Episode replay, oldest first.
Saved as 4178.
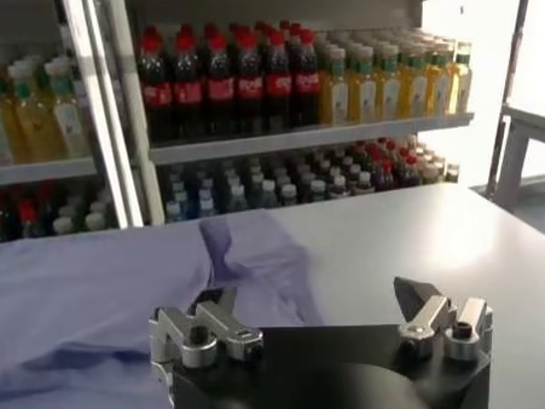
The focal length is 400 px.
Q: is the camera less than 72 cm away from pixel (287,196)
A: no
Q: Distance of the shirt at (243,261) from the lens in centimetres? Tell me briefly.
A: Looks like 39.6 cm.
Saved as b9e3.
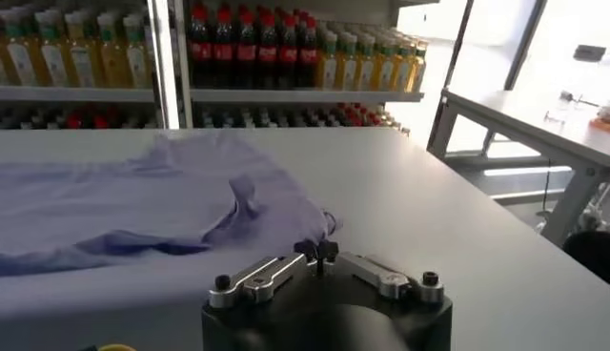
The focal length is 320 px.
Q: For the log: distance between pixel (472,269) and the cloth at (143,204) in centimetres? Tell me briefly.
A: Around 37.0 cm, point to point.
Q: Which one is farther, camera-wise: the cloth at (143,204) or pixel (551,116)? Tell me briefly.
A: Probably pixel (551,116).
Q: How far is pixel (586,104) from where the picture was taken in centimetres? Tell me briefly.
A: Maybe 106.3 cm.
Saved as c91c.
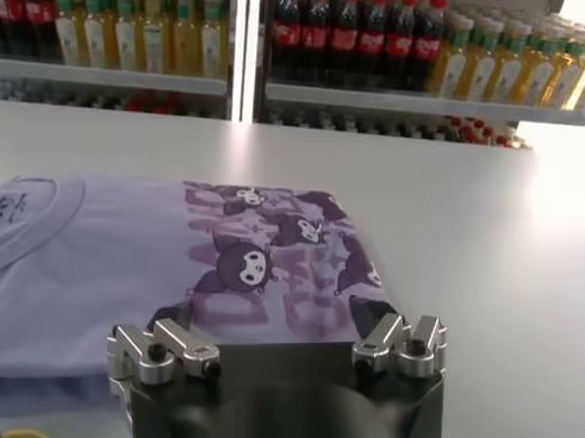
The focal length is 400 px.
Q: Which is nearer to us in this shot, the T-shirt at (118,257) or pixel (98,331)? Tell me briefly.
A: It's pixel (98,331).
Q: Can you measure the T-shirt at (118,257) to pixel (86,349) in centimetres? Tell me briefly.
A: That's roughly 6.0 cm.
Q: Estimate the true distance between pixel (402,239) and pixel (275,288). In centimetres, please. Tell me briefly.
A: Roughly 15.1 cm.
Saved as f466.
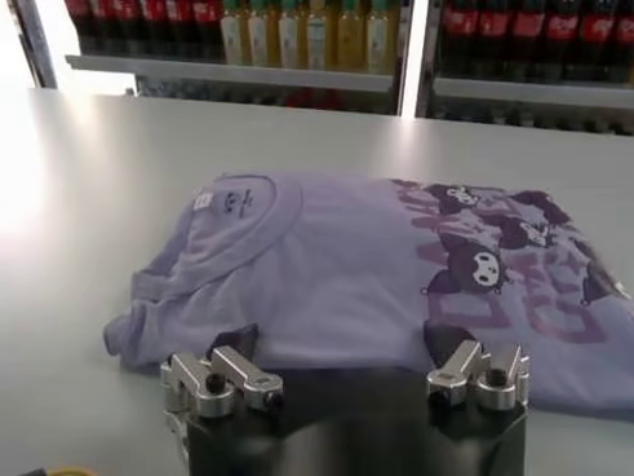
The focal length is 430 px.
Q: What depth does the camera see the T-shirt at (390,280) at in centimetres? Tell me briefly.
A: The camera is 25.3 cm from the T-shirt at (390,280).
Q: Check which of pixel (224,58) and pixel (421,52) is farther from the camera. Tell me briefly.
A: Pixel (224,58) is the farther one.
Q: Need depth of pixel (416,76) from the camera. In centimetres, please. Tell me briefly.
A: About 90.2 cm.
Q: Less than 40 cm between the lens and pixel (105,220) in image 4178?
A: no
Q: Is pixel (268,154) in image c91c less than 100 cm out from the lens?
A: yes
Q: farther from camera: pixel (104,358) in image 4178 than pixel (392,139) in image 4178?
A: no
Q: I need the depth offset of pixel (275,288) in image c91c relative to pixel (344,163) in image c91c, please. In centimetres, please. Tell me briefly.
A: Approximately -22.9 cm.
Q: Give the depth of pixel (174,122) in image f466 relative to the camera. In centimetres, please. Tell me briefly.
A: The depth is 53.4 cm.
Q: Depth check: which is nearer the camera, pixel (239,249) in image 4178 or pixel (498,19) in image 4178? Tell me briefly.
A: I'd say pixel (239,249) in image 4178.
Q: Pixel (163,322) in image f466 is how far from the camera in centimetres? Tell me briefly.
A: It's 22.9 cm away.
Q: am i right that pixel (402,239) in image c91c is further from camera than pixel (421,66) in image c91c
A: no
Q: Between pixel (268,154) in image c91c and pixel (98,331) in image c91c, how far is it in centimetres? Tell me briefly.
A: About 30.5 cm apart.
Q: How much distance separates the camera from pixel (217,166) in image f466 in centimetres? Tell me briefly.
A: It's 43.4 cm away.
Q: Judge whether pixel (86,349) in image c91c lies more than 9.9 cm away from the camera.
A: yes
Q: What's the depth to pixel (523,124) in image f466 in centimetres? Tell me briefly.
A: I'd say 111.7 cm.
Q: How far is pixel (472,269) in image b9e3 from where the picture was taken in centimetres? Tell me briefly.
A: The depth is 32.7 cm.
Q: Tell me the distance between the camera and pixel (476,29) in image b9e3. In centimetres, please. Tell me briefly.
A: It's 185.0 cm away.
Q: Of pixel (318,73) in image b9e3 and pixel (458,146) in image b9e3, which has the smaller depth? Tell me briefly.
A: The nearer one is pixel (318,73) in image b9e3.
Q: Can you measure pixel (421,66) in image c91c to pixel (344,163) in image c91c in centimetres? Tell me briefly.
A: It's about 70.8 cm.
